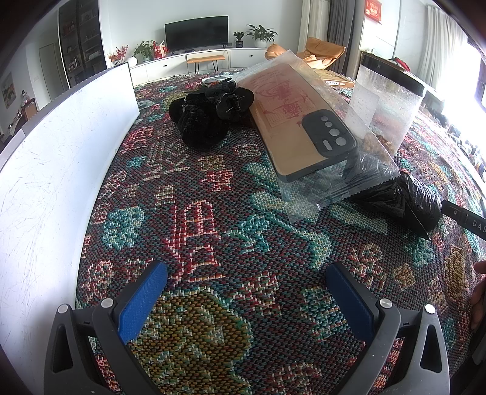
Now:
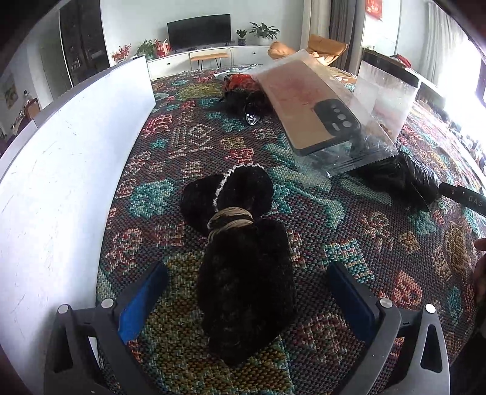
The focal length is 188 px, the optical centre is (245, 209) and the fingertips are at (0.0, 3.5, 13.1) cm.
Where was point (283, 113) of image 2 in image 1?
[266, 129]
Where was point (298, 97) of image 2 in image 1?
[284, 108]
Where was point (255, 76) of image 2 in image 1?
[240, 82]
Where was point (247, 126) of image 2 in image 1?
[229, 141]
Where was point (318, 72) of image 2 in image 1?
[307, 78]
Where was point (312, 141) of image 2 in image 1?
[299, 165]
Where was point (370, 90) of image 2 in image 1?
[369, 98]
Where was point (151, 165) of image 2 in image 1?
[125, 188]
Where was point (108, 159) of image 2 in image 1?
[86, 177]
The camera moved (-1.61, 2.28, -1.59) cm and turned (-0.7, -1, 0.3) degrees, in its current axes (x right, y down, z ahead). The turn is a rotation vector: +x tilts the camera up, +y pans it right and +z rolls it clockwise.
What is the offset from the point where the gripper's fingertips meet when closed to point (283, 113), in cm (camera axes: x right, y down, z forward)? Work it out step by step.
In image 1: (266, 129)
Lens distortion: too large to triangulate
Depth ≈ 17.0 cm
Right of the camera ≈ 3.8 cm
Down from the camera ≈ -9.6 cm
From the fingertips = (right, down, depth) − fingertips = (3.8, -9.6, 17.0) − (0.0, 3.5, 13.1) = (3.8, -13.1, 3.9) cm
Would closing now pinch that exact spot? no
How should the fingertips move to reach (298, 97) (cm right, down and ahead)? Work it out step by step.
In image 1: (284, 108)
Lens distortion: too large to triangulate
Depth ≈ 16.3 cm
Right of the camera ≈ 5.4 cm
Down from the camera ≈ -11.5 cm
From the fingertips = (right, down, depth) − fingertips = (5.4, -11.5, 16.3) − (0.0, 3.5, 13.1) = (5.4, -15.0, 3.2) cm
Would closing now pinch that exact spot? no
